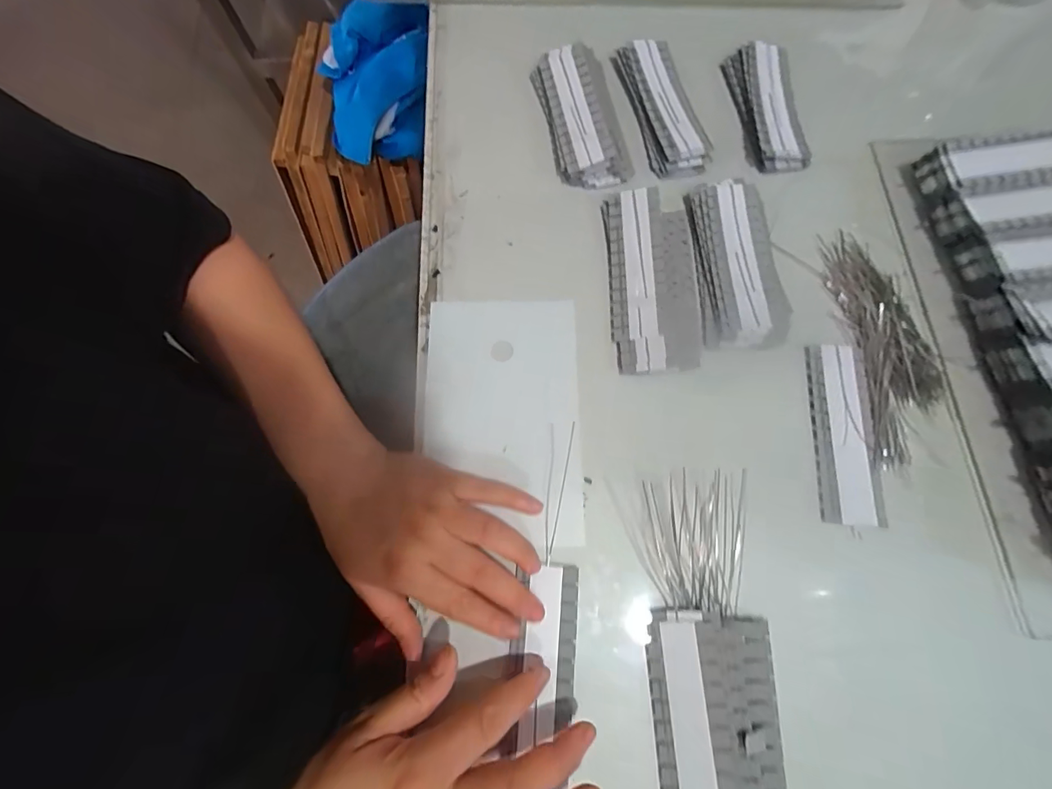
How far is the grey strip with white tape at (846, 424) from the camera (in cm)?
31.2
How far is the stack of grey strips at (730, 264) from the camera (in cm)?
34.5
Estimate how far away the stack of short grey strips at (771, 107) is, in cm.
38.9
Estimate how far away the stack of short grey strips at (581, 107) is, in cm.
38.6
